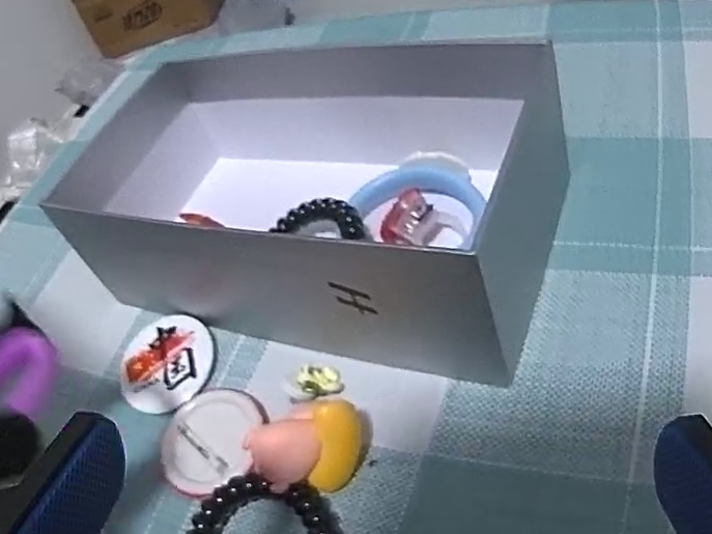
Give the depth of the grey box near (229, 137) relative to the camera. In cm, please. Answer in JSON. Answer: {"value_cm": 30.7}
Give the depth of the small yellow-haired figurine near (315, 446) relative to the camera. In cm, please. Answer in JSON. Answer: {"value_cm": 17.6}
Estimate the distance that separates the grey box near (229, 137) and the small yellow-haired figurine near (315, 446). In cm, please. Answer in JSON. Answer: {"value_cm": 17.9}
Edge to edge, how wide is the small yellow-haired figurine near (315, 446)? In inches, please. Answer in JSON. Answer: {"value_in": 1.3}
